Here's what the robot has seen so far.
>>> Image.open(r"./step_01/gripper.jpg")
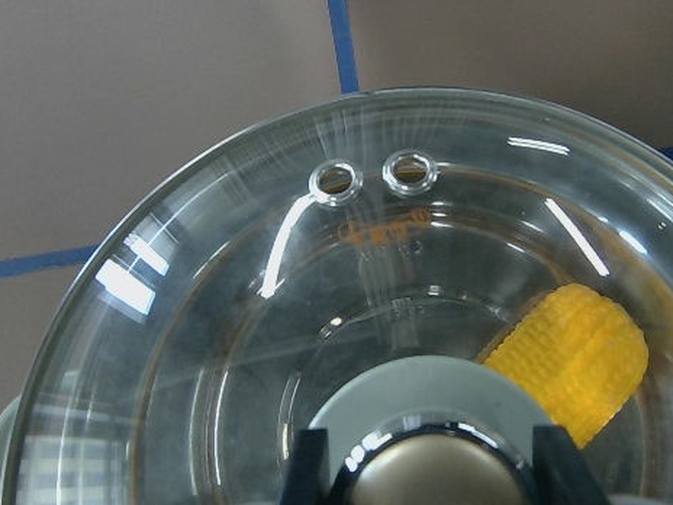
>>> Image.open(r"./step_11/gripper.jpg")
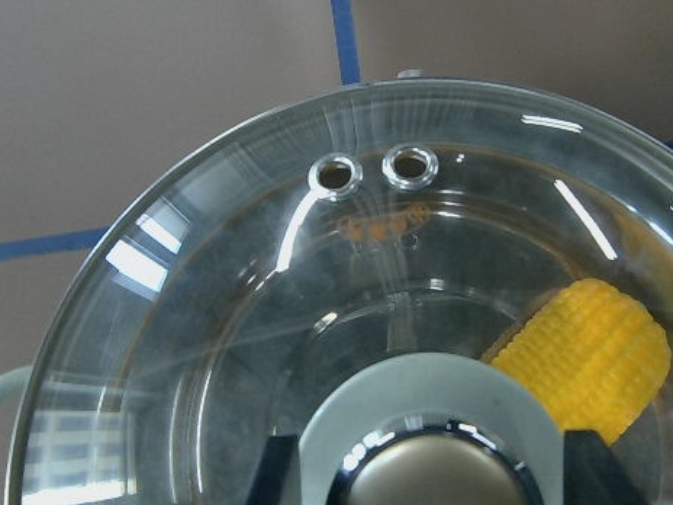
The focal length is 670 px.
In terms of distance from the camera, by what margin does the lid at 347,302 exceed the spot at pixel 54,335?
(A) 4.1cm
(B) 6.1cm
A
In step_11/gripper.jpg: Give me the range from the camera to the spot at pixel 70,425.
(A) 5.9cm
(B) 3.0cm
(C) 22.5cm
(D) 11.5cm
C
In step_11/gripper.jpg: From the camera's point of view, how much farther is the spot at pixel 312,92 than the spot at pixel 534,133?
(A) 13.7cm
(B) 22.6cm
A
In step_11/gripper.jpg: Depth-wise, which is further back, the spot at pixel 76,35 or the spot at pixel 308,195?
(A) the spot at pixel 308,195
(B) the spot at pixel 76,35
B
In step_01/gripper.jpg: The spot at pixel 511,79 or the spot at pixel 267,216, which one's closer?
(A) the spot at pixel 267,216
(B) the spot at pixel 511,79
A
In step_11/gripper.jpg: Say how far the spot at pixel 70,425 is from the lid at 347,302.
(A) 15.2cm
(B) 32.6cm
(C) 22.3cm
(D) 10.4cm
D
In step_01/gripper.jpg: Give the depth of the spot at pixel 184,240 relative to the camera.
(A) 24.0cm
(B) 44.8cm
A
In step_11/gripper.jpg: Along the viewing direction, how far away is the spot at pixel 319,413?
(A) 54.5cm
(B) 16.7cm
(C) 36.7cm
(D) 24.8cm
B
